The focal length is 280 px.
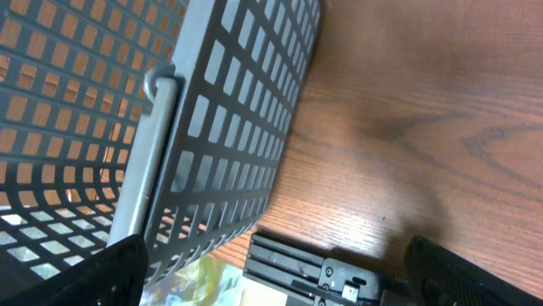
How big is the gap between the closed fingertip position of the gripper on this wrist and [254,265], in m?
0.302

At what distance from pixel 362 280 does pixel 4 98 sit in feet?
1.287

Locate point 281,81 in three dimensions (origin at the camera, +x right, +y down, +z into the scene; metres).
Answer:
(0.008, -0.075, 0.285)

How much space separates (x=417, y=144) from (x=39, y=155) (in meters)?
0.414

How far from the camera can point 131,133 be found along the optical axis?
36.1 cm

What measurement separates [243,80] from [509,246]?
0.326 meters

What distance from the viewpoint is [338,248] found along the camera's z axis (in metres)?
0.354

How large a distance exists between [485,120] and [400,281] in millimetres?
211

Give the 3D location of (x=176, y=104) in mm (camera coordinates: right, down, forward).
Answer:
(-47, -24, 135)

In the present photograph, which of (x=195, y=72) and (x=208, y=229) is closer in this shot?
(x=195, y=72)

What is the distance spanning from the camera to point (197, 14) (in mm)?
137

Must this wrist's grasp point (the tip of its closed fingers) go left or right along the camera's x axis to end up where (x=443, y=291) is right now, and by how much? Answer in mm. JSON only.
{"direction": "right", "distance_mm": 49}

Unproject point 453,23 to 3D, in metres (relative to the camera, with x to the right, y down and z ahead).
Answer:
(0.225, -0.162, 0.340)

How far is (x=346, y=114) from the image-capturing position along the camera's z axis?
0.373 meters

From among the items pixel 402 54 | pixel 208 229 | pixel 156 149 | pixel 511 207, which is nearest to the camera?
pixel 156 149

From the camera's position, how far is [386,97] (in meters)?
0.357

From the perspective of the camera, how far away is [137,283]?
96mm

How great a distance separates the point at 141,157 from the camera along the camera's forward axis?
128 millimetres

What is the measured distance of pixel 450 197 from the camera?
1.037 ft

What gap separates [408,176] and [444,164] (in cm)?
4.1

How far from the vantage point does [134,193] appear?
0.416 ft

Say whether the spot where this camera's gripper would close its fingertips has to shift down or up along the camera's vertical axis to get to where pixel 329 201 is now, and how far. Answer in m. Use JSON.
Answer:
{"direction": "down", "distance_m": 0.030}

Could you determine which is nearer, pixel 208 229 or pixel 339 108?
pixel 208 229

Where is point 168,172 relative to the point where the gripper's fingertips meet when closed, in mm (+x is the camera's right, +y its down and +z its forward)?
(-52, -24, 42)

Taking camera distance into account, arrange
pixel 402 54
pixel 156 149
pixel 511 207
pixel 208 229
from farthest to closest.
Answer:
pixel 402 54 → pixel 511 207 → pixel 208 229 → pixel 156 149

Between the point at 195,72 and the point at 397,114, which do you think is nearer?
the point at 195,72

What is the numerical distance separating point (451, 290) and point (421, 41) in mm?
362
